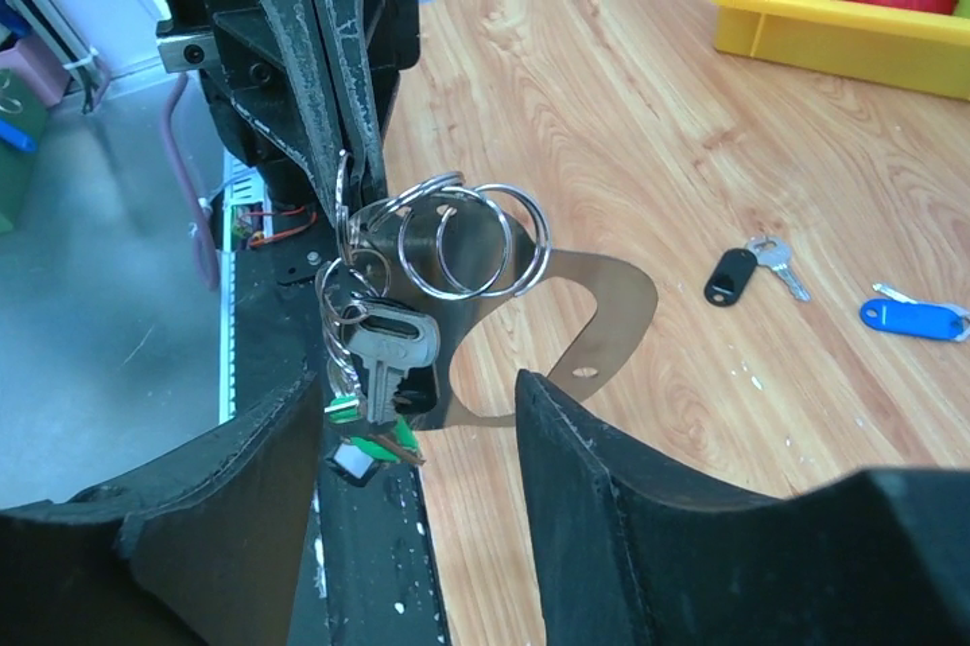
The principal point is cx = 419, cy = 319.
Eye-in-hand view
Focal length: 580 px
Input: How would the fingertips need to move, in millimetres along the camera axes x right, y up, z forward, to reach the blue tag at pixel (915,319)? Give x, y, z.
Output: [299, 18, 189]
Input: Taking the point where the gripper's fingers meet when closed as the origin, give the x, y, z location of the bare silver key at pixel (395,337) in millimetres along the camera axes, x right, y up, z forward.
Output: [0, 14, -19]
